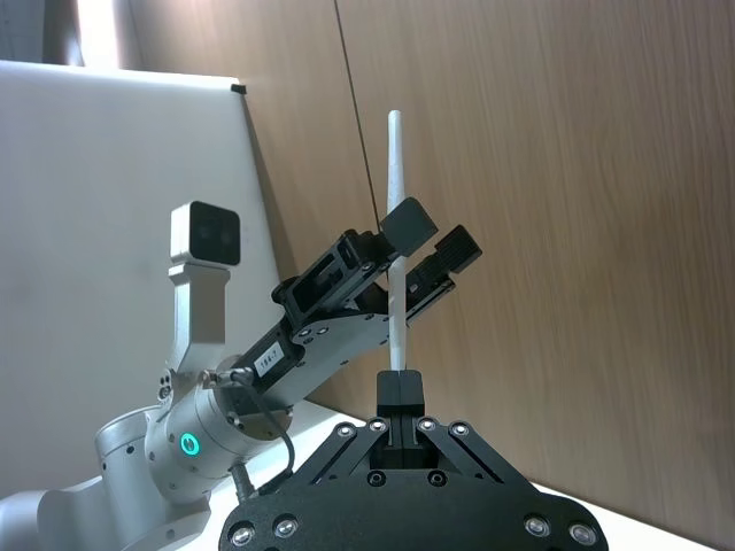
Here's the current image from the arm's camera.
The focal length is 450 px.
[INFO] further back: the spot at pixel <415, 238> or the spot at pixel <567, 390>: The spot at pixel <567, 390>.
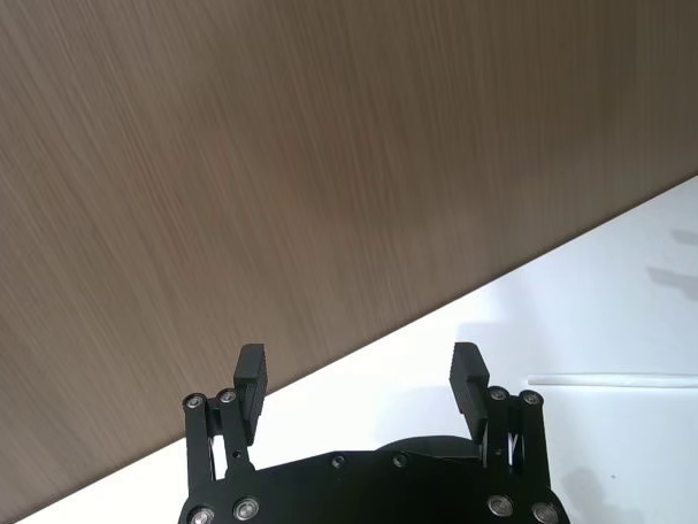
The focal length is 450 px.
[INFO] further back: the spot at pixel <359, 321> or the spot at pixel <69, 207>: The spot at pixel <359, 321>.
